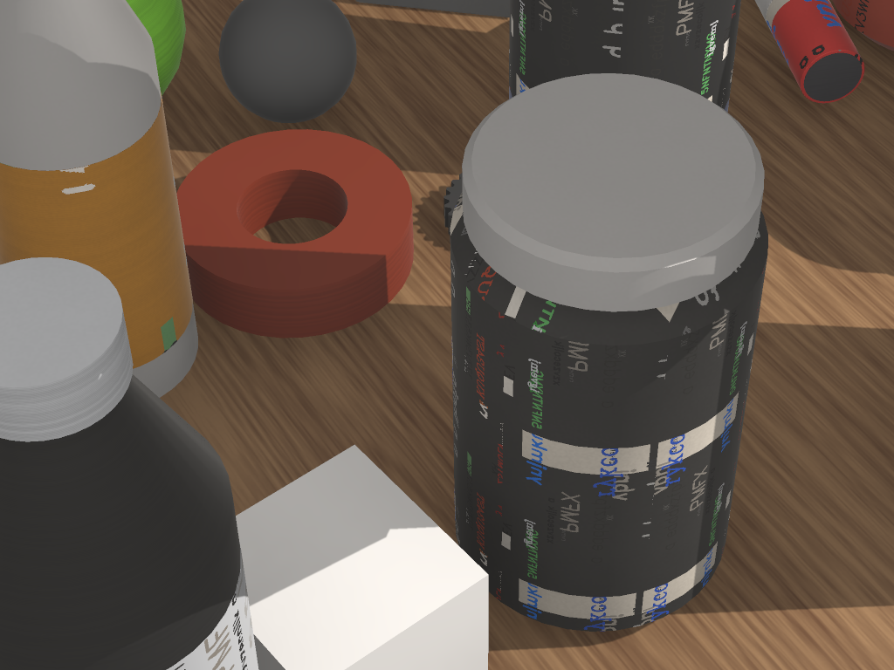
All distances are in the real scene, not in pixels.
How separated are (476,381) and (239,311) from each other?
133mm

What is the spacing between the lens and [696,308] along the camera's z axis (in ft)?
1.288

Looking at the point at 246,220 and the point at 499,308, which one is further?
the point at 246,220

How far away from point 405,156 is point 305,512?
0.188m

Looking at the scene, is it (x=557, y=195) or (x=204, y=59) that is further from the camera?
(x=204, y=59)

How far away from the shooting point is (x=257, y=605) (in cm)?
41.5

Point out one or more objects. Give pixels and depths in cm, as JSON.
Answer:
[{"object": "ball", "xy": [287, 58], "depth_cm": 57.5}]

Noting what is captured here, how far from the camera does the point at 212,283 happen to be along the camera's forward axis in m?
0.534

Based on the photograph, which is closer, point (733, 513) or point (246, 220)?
point (733, 513)

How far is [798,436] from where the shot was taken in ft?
1.677

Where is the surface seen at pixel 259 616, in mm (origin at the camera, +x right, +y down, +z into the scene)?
(-40, 61, 413)

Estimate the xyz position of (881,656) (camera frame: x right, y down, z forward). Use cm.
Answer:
(10.5, 7.8, 46.2)

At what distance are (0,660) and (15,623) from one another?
1.2 cm

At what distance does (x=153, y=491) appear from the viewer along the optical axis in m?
0.328

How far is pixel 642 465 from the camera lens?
41.8 cm

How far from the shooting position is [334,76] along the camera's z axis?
1.914 feet

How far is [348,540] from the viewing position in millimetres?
427

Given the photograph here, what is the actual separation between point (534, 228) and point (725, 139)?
1.94 inches
